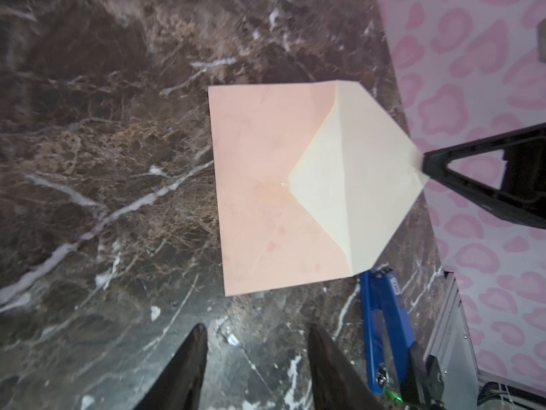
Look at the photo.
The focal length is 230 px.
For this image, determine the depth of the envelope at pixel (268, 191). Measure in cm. 21.5
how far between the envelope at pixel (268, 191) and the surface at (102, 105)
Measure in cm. 13.7
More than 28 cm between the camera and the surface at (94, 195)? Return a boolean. false
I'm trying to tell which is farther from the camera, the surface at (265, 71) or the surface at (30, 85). surface at (265, 71)
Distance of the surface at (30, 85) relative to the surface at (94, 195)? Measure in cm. 6.3
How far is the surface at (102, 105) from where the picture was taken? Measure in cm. 13.7
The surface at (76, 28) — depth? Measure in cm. 13.1
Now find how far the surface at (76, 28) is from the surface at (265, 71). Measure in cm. 15.1
